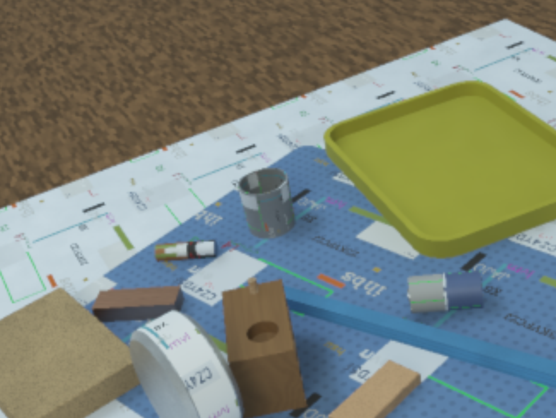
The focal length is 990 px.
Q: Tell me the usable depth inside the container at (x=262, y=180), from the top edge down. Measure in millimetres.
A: 40
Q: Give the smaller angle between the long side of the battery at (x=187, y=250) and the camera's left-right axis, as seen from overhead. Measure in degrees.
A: 7
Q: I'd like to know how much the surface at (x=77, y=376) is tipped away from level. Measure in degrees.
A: 0
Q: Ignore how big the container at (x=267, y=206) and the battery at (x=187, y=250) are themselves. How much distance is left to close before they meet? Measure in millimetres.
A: 31
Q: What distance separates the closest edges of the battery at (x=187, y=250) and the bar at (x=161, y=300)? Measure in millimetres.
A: 48
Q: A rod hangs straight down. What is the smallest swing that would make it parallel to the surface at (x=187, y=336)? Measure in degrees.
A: 74
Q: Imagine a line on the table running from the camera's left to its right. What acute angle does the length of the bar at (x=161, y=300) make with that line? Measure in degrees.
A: 8
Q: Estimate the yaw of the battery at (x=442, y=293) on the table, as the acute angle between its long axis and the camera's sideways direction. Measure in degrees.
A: 6
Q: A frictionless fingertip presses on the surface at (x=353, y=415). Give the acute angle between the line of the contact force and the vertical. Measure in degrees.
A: 1
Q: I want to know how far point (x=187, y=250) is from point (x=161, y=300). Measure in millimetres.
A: 67
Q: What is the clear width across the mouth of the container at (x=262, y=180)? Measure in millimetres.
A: 38
